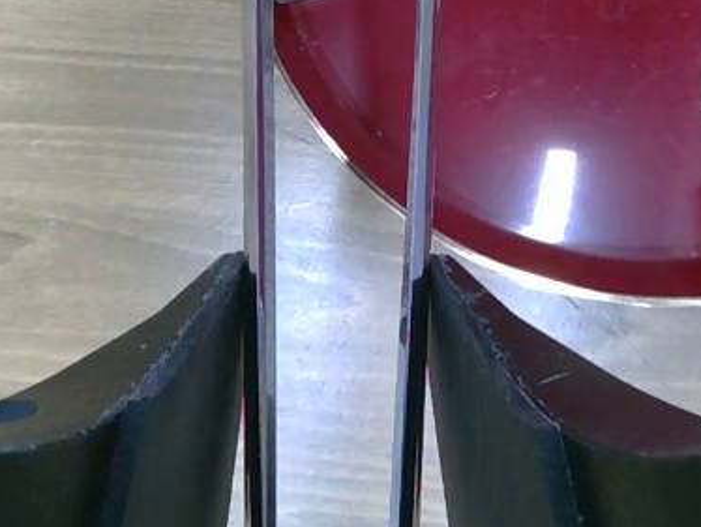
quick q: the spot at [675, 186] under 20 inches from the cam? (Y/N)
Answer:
Y
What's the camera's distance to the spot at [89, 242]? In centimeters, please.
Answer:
28.9 centimeters
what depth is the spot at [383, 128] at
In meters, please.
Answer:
0.270 meters
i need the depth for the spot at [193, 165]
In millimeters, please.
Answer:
282 millimeters
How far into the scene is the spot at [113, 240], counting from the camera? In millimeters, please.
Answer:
289 millimeters
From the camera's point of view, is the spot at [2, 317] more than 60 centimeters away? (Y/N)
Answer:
N
